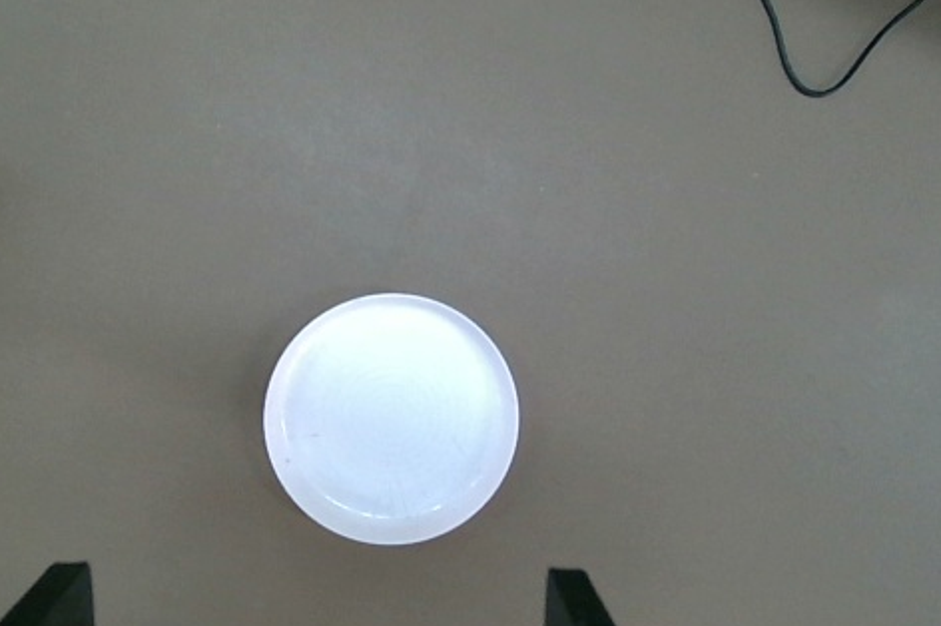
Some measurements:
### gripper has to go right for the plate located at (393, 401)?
yes

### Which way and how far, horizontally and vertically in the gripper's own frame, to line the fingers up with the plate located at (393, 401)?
Right: 2.6 centimeters, then down: 5.7 centimeters.

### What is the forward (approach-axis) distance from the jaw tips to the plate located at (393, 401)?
Approx. 40.2 centimeters.

